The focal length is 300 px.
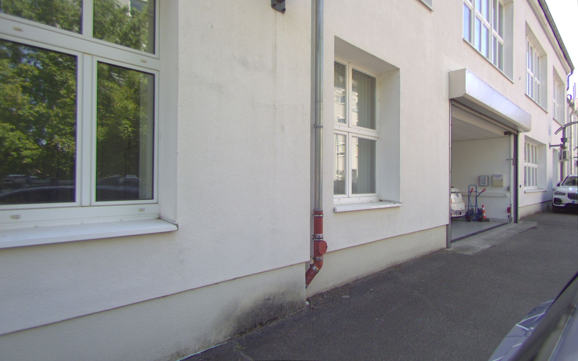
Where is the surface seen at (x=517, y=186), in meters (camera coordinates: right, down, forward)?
(8.37, 0.34, 10.77)

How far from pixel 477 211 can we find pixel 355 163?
7822mm

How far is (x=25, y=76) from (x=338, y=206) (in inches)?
226

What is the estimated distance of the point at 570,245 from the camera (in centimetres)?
679

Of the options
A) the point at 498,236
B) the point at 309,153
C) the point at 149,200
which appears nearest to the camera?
the point at 149,200

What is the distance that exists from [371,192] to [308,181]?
204 centimetres

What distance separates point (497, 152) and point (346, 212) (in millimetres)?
9980

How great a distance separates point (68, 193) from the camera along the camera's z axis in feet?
20.3

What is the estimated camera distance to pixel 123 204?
2.57 m

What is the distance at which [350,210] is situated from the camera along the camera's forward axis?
4.28m

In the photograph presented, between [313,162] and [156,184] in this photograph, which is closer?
[156,184]

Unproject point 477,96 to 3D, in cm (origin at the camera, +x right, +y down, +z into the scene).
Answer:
(422, -171, 655)

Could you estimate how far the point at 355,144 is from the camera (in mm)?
5448

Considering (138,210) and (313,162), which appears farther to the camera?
(313,162)

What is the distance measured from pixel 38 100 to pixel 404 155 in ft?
23.2

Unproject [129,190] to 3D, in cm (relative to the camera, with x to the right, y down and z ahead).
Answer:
(-135, 12, 259)

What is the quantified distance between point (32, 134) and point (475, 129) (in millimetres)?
11967

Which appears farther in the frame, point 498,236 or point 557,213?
point 557,213

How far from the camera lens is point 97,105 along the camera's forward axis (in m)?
2.48

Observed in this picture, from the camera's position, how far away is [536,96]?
14185 mm

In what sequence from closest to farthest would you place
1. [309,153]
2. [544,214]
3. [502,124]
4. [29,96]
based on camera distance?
[309,153] < [29,96] < [502,124] < [544,214]

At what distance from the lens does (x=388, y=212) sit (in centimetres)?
487

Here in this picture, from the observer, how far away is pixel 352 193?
495cm
